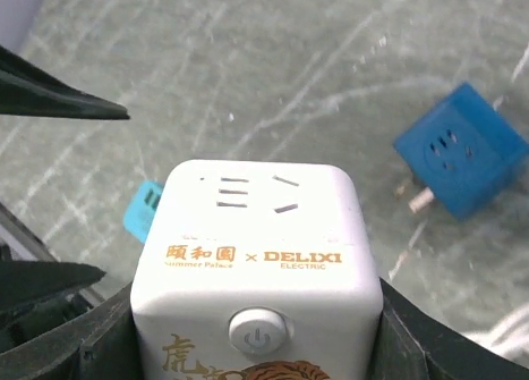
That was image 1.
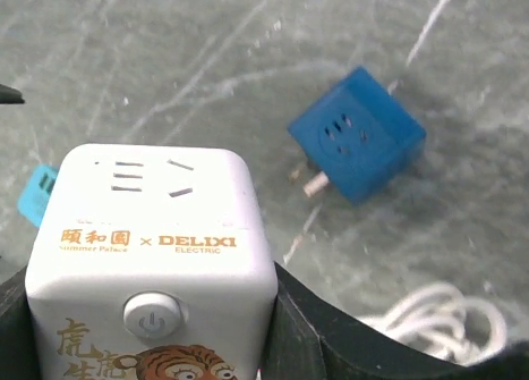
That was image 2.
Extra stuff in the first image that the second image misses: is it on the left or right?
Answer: left
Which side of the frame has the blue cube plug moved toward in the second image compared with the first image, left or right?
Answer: left
